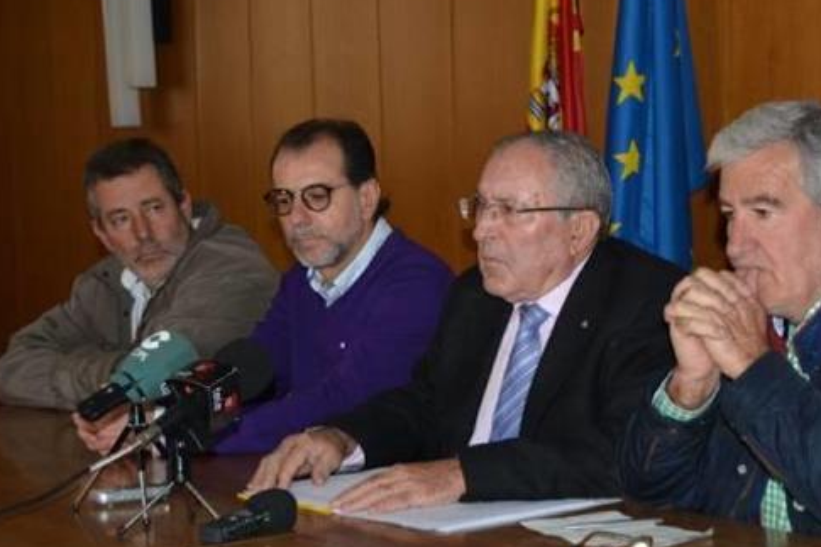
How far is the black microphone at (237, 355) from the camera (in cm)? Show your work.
Opposite edges: (83, 444), (268, 361)
Actual span across the line of sight ~ 32.0 cm
Span in pixels = sqrt((268 - 83)**2 + (444 - 361)**2) = 203 px
Focal length ~ 1830 px
Depth = focal length * actual span / span in pixels = 1830 * 32.0 / 203 = 288.5 cm
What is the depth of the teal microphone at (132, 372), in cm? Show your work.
Opposite edges: (88, 421), (183, 334)
Actual span across the line of sight ~ 20.9 cm
Span in pixels = sqrt((183 - 88)**2 + (421 - 334)**2) = 129 px
Depth = focal length * actual span / span in pixels = 1830 * 20.9 / 129 = 296.5 cm
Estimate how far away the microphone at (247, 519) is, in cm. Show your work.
Opposite edges: (200, 529), (298, 513)
Actual span across the line of sight ~ 14.9 cm
Span in pixels = sqrt((298 - 200)**2 + (529 - 513)**2) = 99 px
Depth = focal length * actual span / span in pixels = 1830 * 14.9 / 99 = 275.4 cm
